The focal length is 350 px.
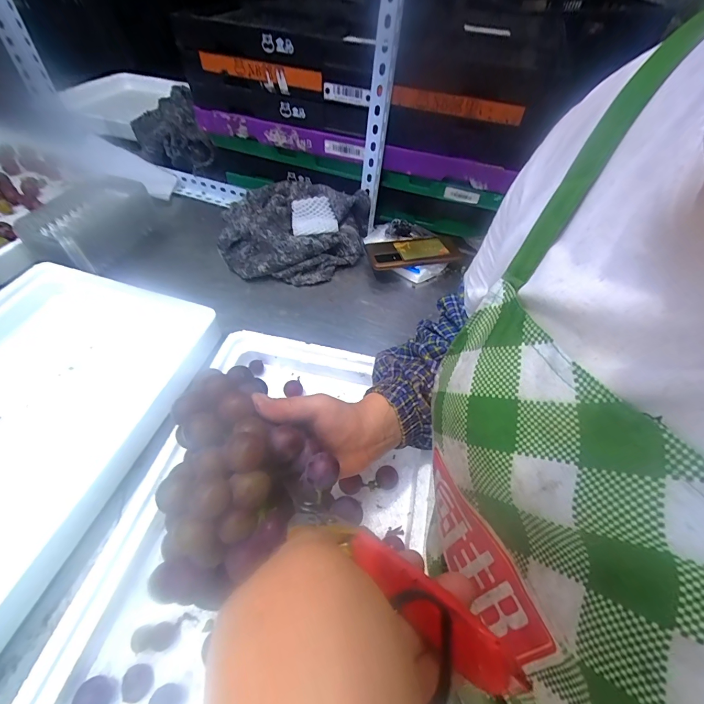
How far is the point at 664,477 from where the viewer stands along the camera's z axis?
0.419 ft

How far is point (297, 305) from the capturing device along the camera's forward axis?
57.7cm

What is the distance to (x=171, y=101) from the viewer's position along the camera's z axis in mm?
702

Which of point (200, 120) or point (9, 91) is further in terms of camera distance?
point (9, 91)

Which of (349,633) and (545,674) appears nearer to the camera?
(349,633)

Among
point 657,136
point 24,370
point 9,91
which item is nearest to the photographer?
point 657,136

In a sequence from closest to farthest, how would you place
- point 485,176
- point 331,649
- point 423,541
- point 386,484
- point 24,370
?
point 331,649 < point 423,541 < point 386,484 < point 24,370 < point 485,176

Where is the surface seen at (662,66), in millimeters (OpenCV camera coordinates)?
(150, -138, 166)

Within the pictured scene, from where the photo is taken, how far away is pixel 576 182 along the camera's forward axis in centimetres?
19.2

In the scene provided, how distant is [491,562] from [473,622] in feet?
0.310

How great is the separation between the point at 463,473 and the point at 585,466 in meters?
0.076

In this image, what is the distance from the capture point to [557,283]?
0.622 feet

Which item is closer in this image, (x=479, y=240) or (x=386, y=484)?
(x=386, y=484)

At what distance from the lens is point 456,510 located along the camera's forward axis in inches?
9.24

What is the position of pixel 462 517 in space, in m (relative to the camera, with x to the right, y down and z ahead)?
(0.073, 0.110, 0.229)

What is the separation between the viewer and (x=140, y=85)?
3.436 feet

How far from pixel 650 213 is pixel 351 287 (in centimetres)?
47.3

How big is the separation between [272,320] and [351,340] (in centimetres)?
13.2

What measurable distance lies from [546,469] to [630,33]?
1.828 meters

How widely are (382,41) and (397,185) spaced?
193mm

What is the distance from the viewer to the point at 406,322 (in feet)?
1.839

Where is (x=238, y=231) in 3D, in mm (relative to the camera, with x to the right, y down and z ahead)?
(-191, -202, 579)

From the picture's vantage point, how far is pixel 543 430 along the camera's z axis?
174mm
